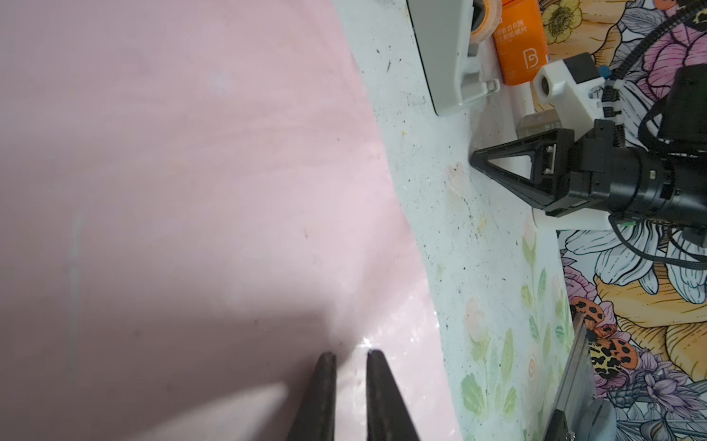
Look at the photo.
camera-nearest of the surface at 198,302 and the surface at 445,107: the surface at 198,302
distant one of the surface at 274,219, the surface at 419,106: the surface at 419,106
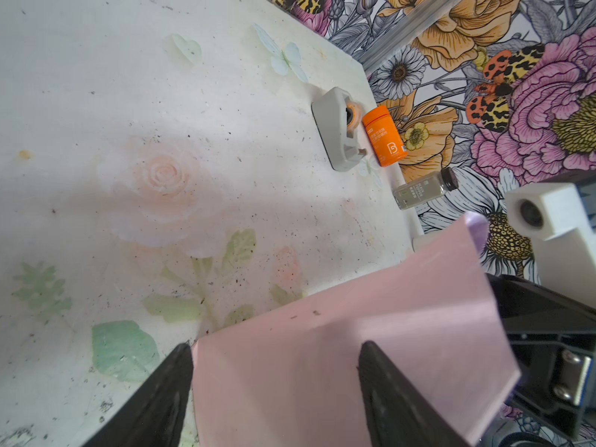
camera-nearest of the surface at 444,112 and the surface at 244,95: the surface at 244,95
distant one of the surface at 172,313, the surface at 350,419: the surface at 172,313
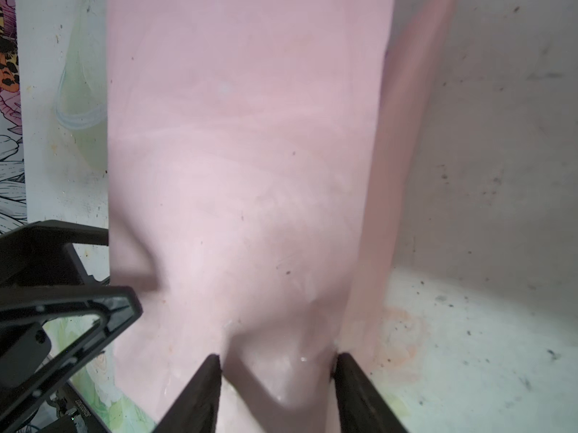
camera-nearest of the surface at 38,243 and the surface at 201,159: the surface at 201,159
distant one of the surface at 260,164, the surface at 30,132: the surface at 30,132
